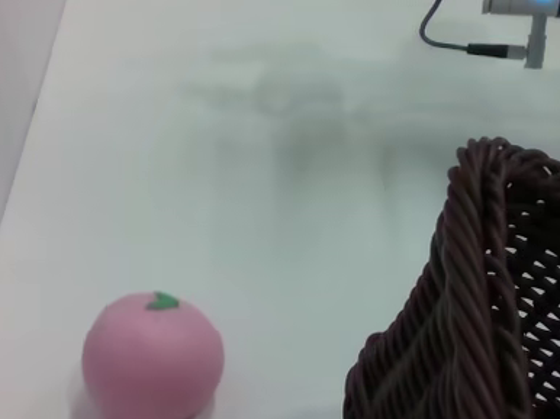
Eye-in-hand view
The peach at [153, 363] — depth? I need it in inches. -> 15.1 in
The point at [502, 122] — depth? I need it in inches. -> 22.3 in
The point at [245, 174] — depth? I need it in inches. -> 21.5 in
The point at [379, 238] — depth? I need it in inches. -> 19.6 in
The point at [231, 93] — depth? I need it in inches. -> 23.9 in
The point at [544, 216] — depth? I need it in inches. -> 13.5 in
